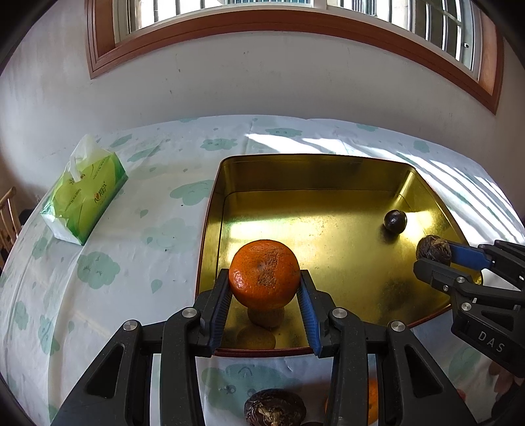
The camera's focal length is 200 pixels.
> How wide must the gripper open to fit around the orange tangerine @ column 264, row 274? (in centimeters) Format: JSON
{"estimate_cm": 3.8}
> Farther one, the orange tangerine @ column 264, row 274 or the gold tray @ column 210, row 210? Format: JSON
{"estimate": "gold tray"}
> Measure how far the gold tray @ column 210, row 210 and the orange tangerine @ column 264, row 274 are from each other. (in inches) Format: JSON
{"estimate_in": 2.9}
